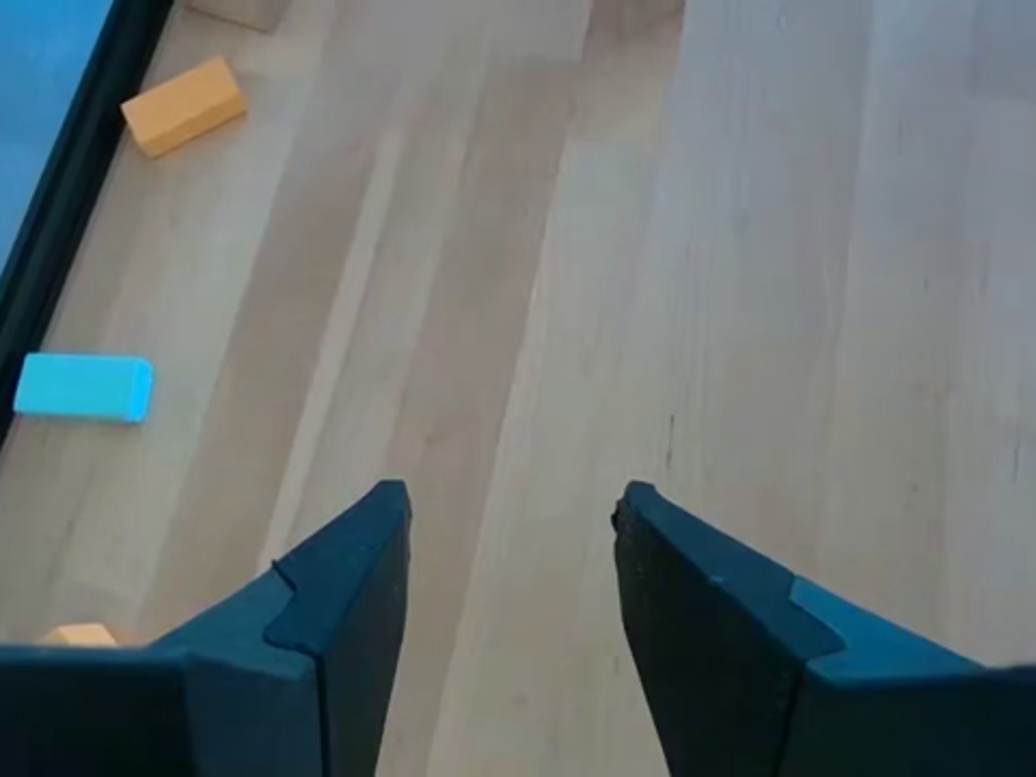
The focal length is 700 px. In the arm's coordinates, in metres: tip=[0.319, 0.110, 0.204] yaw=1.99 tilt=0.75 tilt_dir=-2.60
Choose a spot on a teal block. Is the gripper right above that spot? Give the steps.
Teal block: pixel (76, 385)
Going straight down, the gripper lands at: (531, 627)
Gap right in the image: about -0.213 m
Gap up in the image: about 0.111 m
Image right, in the arm's axes = (cos(yaw), sin(yaw)) = (cos(1.99), sin(1.99)) = (-0.407, 0.913)
Image up, in the arm's axes = (-sin(yaw), cos(yaw)) = (-0.913, -0.407)
Move = gap right * image right + gap up * image up = -0.213 * (-0.407, 0.913) + 0.111 * (-0.913, -0.407) = (-0.015, -0.240) m
New position = tip + move = (0.319, 0.110) + (-0.015, -0.240) = (0.304, -0.130) m
Distance to move = sqrt((-0.015)^2 + (-0.240)^2) = 0.240 m
Lined up (within 0.02 m)? 0.240 >= 0.02, so no
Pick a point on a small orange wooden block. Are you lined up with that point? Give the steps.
Small orange wooden block: pixel (195, 100)
Going straight down, the gripper lands at: (531, 627)
Gap right in the image: about -0.165 m
Gap up in the image: about 0.268 m
Image right, in the arm's axes = (cos(yaw), sin(yaw)) = (cos(1.99), sin(1.99)) = (-0.407, 0.913)
Image up, in the arm's axes = (-sin(yaw), cos(yaw)) = (-0.913, -0.407)
Move = gap right * image right + gap up * image up = -0.165 * (-0.407, 0.913) + 0.268 * (-0.913, -0.407) = (-0.178, -0.260) m
New position = tip + move = (0.319, 0.110) + (-0.178, -0.260) = (0.141, -0.150) m
Distance to move = sqrt((-0.178)^2 + (-0.260)^2) = 0.315 m
Lined up (within 0.02 m)? 0.315 >= 0.02, so no
